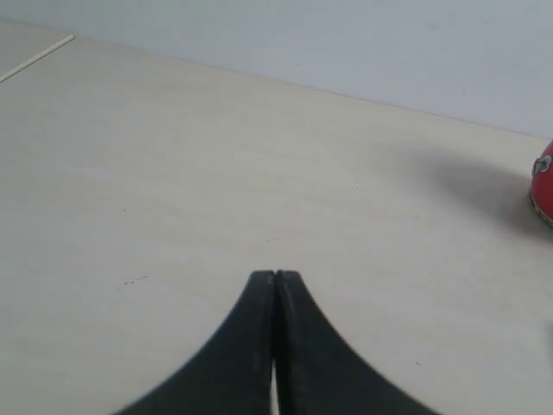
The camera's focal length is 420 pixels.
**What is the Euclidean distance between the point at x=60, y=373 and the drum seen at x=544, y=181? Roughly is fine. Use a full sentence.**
The point at x=60, y=373 and the drum seen at x=544, y=181 sit about 48 cm from each other.

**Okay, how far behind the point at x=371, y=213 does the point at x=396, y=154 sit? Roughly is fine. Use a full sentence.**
Subtracting the depth of the point at x=371, y=213 from that of the point at x=396, y=154 gives 11 cm.

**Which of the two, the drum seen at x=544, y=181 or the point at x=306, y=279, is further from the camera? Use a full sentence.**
Looking at the drum seen at x=544, y=181 and the point at x=306, y=279, the one further back is the drum seen at x=544, y=181.

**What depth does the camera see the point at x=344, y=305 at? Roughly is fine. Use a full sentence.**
Looking through the camera, the point at x=344, y=305 is about 33 cm away.

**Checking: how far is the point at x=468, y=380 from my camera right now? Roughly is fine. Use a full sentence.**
From the lens, the point at x=468, y=380 is about 30 cm away.

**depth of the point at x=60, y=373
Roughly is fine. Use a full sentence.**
The estimated depth of the point at x=60, y=373 from the camera is 26 cm.

